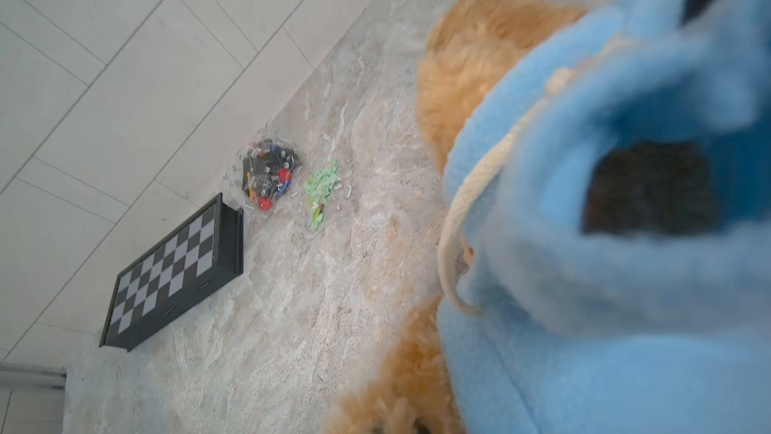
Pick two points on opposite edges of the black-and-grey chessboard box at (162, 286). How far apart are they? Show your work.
Actual size ≈ 26.4 cm
Opposite edges: (101, 336), (243, 223)
Apparent size = √((243 - 101)² + (336 - 223)²) = 181 px
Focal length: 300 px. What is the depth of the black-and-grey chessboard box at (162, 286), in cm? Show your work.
Distance from the camera = focal length × actual size / apparent size = 300 × 26.4 / 181 = 43.8 cm
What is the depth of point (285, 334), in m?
0.34
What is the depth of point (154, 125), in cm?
49.3
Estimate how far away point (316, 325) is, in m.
0.32
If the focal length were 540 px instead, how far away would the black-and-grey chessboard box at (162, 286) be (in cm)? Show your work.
Distance from the camera = focal length × actual size / apparent size = 540 × 26.4 / 181 = 78.8 cm
